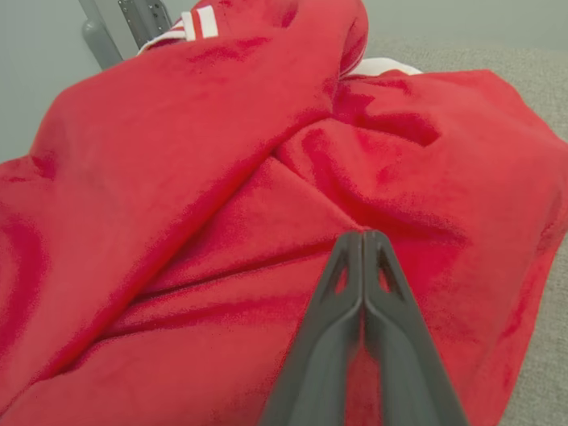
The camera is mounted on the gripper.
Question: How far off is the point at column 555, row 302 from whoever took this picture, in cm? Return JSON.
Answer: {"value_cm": 13.7}

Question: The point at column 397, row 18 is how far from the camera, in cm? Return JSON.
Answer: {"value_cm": 51.3}

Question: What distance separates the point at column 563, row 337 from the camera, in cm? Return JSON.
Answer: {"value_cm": 12.9}

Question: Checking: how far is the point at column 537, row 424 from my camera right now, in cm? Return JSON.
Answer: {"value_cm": 11.4}

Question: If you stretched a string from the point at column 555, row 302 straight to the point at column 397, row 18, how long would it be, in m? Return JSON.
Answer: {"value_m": 0.479}

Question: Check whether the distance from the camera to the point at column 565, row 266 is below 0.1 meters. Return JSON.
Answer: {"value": false}

